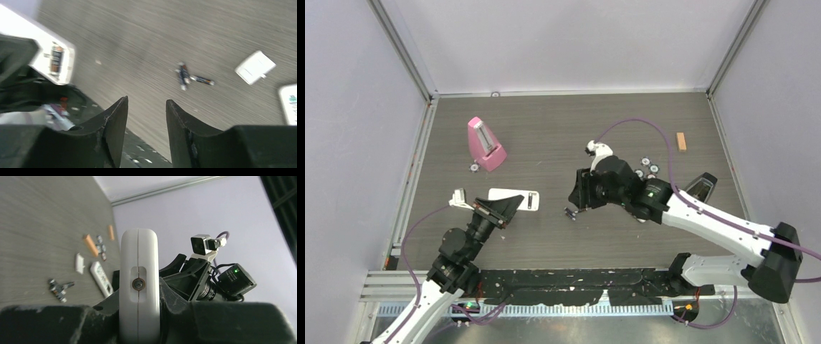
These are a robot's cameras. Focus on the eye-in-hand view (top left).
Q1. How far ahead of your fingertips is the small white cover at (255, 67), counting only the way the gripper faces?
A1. 10.3 cm

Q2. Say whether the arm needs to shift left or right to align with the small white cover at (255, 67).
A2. right

